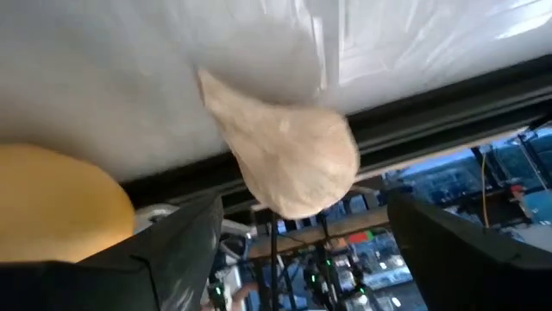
camera depth of the point at column 199, row 253 ... 3 inches
estimated depth of the point at column 328, row 32 ... 4 inches
3D distance between the point at column 171, row 152 and the point at column 383, row 96 ... 5 inches
